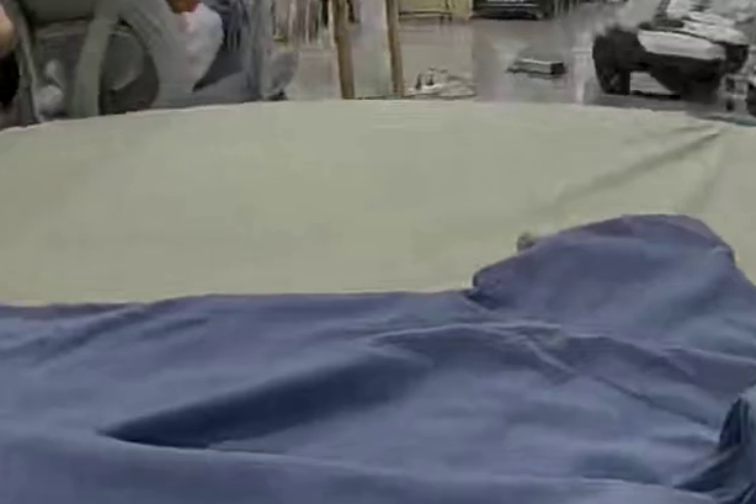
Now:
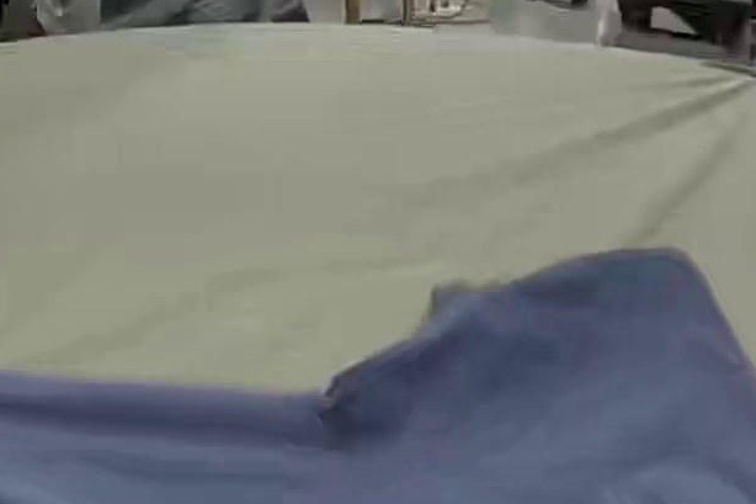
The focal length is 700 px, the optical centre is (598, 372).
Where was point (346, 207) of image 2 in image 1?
[396, 243]
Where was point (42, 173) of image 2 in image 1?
[105, 229]
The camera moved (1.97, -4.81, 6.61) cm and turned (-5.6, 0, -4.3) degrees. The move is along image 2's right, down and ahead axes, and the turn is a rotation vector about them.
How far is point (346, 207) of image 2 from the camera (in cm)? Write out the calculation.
In image 1: (396, 243)
Lens distortion: too large to triangulate
Depth ≈ 40.5 cm
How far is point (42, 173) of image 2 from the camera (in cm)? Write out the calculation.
In image 1: (105, 229)
Lens distortion: too large to triangulate
Depth ≈ 41.8 cm
